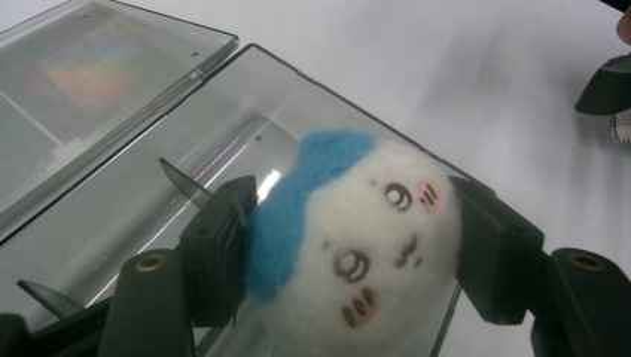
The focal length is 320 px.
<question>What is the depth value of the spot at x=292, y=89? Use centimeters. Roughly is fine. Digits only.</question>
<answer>18</answer>
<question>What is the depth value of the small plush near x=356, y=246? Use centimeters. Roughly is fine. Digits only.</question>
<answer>6</answer>
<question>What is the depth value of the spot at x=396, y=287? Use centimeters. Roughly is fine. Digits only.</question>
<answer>6</answer>
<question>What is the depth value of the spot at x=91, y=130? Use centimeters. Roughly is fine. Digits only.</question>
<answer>15</answer>
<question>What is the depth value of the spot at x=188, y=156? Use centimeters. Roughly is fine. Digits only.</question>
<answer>15</answer>
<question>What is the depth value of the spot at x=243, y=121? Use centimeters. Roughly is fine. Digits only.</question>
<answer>17</answer>
